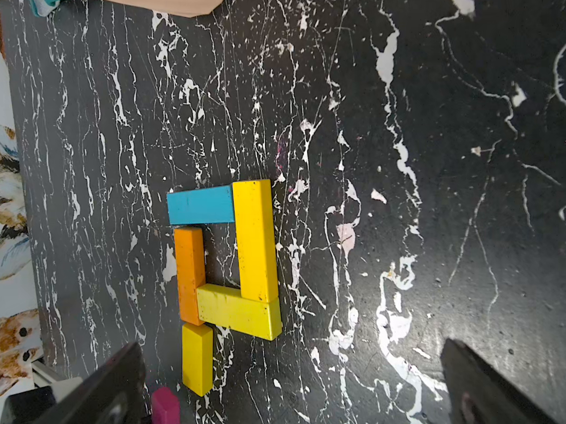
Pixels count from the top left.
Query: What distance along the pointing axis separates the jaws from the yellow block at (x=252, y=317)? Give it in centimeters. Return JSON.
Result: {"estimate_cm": 12}
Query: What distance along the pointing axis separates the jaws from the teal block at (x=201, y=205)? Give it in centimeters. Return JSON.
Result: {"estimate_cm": 18}
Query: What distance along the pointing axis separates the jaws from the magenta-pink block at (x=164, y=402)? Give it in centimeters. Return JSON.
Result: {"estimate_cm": 11}
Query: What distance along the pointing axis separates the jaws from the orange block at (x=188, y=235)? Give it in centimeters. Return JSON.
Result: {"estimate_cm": 18}
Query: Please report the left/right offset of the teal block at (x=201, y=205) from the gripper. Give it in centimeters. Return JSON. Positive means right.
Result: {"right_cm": -9}
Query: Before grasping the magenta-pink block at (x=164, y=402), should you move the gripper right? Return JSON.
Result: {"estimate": false}
